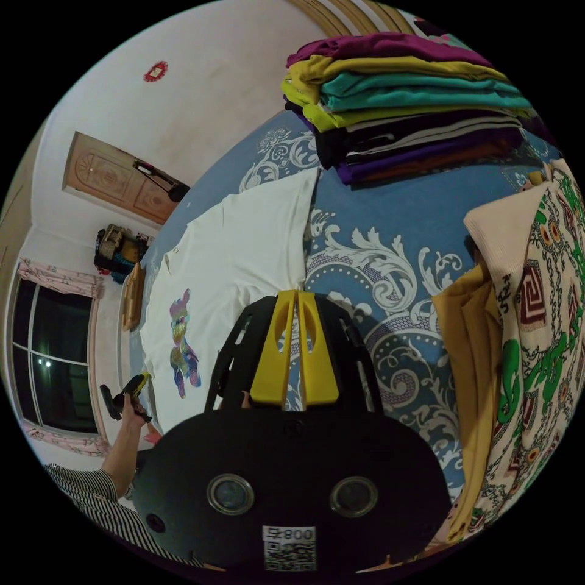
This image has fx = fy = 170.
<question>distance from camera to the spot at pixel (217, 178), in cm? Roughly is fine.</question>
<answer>~53 cm</answer>
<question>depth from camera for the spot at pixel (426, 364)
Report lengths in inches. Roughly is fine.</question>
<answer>~6 in</answer>
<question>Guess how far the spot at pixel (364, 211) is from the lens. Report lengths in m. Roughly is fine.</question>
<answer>~0.22 m</answer>
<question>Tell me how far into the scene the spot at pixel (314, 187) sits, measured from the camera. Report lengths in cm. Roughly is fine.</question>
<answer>~27 cm</answer>
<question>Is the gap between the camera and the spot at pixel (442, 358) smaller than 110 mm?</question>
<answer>No</answer>
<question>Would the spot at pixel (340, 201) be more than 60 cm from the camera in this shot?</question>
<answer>No</answer>
